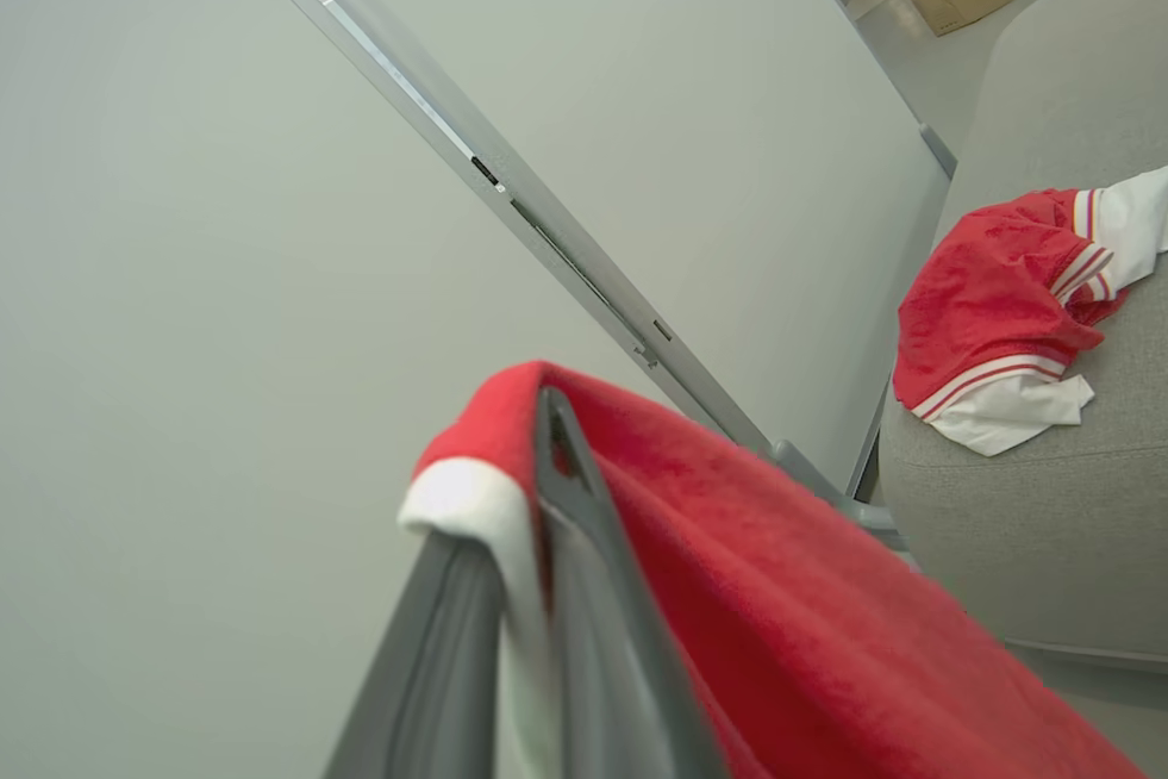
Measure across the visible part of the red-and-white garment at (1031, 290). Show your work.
Actual size ≈ 25.2 cm
Edges: (948, 436), (1090, 189)
Size in the image = √((1090 - 948)² + (436 - 189)²) = 285 px
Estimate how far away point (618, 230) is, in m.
0.804
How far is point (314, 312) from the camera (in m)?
0.592
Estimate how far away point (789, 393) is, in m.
0.918
